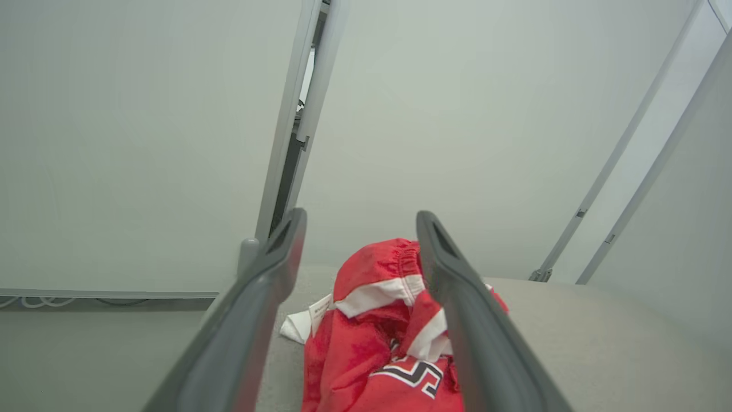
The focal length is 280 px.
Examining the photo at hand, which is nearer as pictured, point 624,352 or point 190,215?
point 624,352

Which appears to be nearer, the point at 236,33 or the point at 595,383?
the point at 595,383

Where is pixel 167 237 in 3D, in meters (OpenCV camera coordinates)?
(-0.412, 0.070, 0.582)

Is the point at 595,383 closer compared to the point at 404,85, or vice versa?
the point at 595,383

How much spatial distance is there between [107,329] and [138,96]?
0.51 m

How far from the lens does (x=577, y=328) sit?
479 mm

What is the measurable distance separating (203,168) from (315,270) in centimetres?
31.8

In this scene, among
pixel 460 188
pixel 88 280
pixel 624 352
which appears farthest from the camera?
pixel 460 188

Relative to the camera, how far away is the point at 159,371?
1.813ft

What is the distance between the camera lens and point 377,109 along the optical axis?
628mm

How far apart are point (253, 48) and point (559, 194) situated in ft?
3.62

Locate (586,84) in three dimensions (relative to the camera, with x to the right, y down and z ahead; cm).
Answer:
(68.3, -36.5, 82.9)

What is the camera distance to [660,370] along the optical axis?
0.43 metres

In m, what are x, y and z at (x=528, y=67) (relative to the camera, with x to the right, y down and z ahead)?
(0.435, -0.360, 0.724)

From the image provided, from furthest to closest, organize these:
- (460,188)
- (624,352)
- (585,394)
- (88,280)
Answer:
1. (460,188)
2. (88,280)
3. (624,352)
4. (585,394)

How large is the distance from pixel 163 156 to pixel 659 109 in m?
1.43

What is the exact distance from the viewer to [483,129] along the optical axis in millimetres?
765

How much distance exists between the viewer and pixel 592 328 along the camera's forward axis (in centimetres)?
49.7

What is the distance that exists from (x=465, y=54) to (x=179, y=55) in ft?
1.92

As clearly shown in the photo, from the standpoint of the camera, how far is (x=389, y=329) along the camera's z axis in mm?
231

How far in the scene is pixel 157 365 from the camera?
561mm

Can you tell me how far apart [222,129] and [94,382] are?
53.4 centimetres

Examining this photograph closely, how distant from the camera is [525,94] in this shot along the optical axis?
76.1cm
